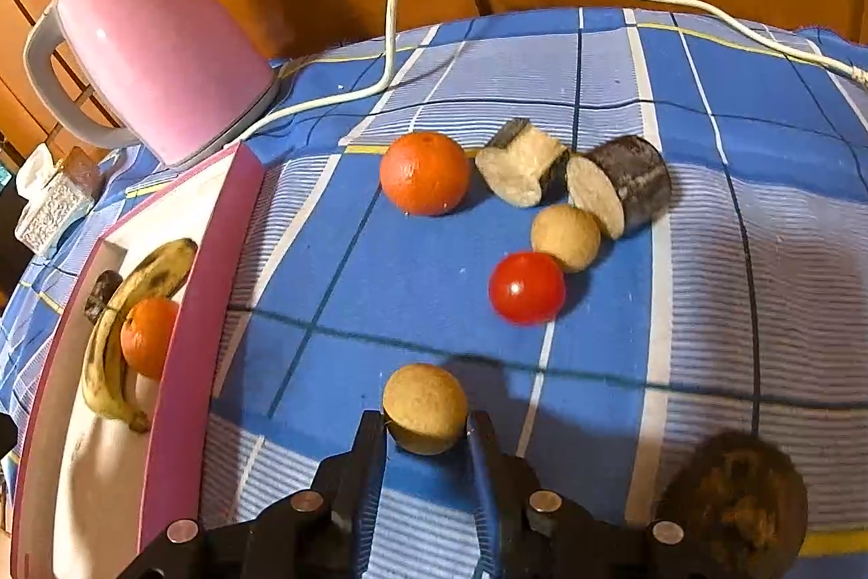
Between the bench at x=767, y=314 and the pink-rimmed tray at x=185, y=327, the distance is 9.1 in.
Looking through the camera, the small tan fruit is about 4.5 in away.
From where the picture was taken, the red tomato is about 5.0 in away.
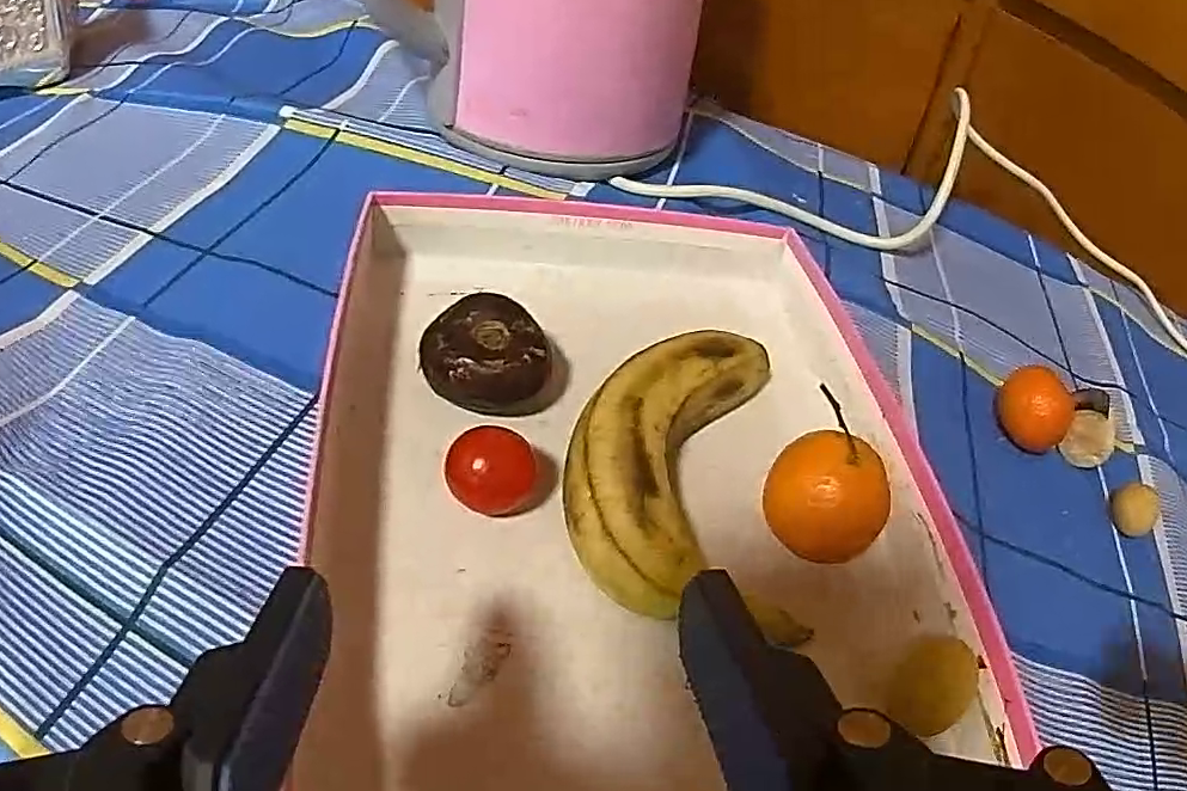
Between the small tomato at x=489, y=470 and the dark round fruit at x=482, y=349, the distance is 1.8 in.
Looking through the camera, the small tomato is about 8.0 in away.
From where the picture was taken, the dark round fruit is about 9.2 in away.
